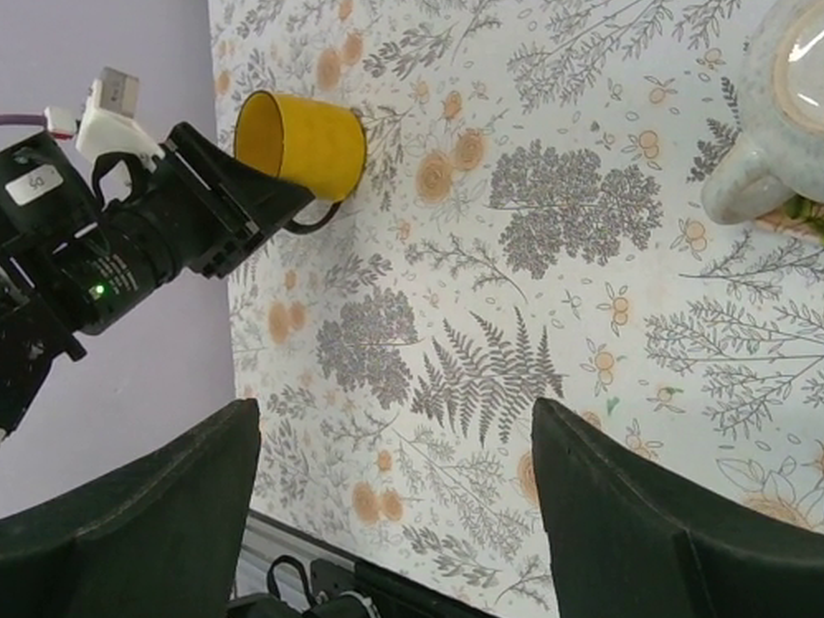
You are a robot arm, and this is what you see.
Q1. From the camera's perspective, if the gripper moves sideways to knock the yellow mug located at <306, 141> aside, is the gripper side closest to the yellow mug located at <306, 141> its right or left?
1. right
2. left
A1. 2.

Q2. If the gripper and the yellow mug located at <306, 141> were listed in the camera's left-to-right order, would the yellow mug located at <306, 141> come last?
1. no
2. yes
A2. 1.

